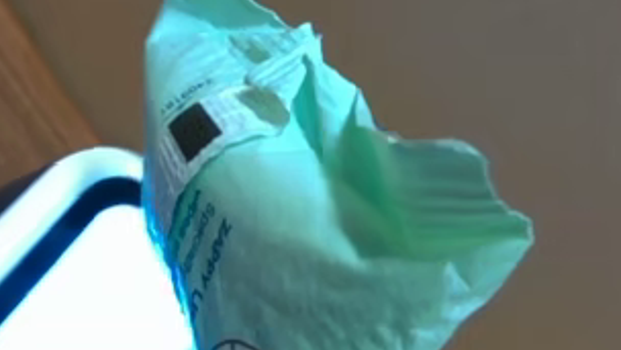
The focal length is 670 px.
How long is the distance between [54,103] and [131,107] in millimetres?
31

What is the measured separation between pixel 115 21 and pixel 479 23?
0.446 ft

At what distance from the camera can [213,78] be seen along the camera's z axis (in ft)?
0.27

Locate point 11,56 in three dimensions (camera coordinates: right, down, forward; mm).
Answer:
(-116, -46, 249)

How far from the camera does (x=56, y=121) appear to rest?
0.26 metres

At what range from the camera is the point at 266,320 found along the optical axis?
69 mm

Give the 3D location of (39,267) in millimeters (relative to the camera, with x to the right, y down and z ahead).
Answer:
(-55, 19, 133)

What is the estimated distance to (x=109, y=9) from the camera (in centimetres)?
24.9

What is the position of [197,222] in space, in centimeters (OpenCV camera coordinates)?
(-1.3, 0.5, 7.4)

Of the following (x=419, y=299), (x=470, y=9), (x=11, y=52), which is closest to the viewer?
(x=419, y=299)

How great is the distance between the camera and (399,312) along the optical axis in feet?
0.22

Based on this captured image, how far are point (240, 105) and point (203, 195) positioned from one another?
12mm

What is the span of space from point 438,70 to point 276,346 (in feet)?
0.59

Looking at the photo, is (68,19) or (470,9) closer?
(470,9)

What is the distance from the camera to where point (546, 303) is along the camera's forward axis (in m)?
0.28

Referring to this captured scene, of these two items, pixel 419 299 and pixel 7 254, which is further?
pixel 7 254

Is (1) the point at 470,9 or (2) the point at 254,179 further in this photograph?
(1) the point at 470,9

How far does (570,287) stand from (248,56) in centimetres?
22.3

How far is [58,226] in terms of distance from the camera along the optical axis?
0.14m

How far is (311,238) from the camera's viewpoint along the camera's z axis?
0.07 m

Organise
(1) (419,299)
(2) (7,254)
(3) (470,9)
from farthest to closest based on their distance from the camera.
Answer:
(3) (470,9) → (2) (7,254) → (1) (419,299)

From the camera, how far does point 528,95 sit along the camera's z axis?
9.10 inches

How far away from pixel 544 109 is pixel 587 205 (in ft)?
0.14
